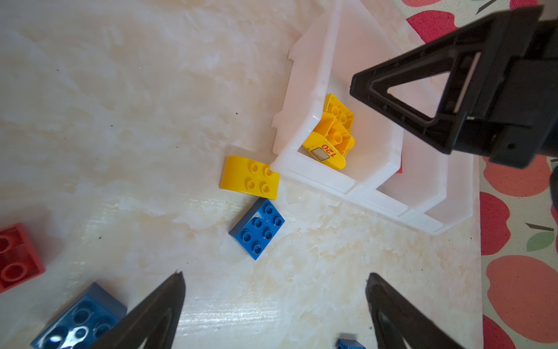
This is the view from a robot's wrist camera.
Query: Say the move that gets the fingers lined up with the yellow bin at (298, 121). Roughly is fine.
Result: Right: 2 centimeters, up: 5 centimeters
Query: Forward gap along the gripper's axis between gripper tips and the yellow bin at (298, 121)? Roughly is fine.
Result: 12 centimeters
